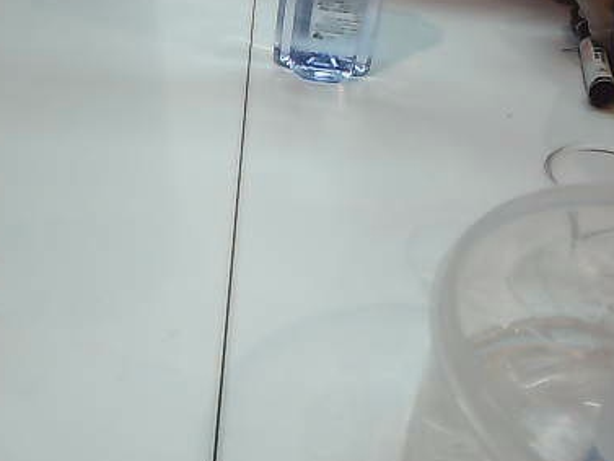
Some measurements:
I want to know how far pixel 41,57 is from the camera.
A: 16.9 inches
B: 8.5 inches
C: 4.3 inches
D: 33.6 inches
A
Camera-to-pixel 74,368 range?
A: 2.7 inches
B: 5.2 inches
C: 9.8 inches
C
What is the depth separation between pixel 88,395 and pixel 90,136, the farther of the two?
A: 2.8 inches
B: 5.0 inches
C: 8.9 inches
B
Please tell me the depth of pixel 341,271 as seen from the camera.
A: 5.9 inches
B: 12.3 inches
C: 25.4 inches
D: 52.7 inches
B
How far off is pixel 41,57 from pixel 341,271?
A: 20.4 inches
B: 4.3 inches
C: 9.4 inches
C
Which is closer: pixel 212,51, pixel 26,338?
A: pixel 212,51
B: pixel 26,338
B
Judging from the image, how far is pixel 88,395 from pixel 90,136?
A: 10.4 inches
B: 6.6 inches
B
